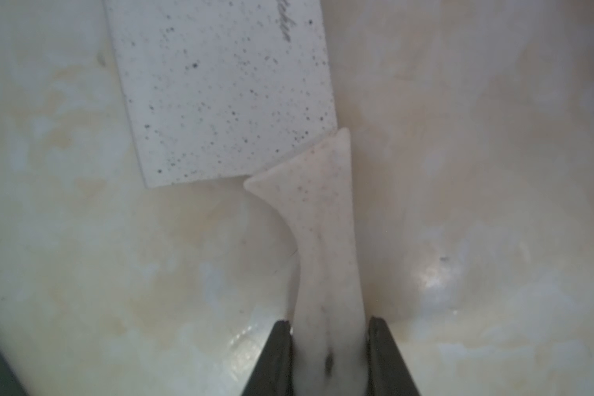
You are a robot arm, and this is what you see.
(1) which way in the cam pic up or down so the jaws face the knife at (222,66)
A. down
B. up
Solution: B.
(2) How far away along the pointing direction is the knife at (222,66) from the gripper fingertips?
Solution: 0.023 m.
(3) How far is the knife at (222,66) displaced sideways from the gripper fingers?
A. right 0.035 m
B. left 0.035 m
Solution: B.
